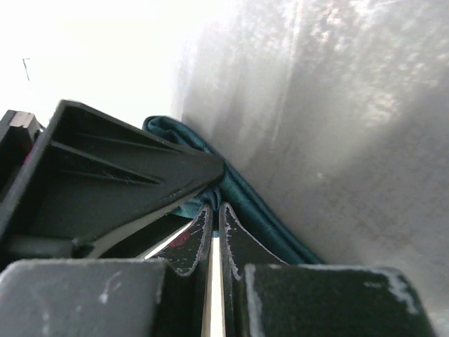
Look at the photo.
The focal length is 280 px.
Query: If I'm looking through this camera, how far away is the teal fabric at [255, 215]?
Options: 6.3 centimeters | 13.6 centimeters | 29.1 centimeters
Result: 13.6 centimeters
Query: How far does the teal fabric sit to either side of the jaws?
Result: 1.9 centimeters right
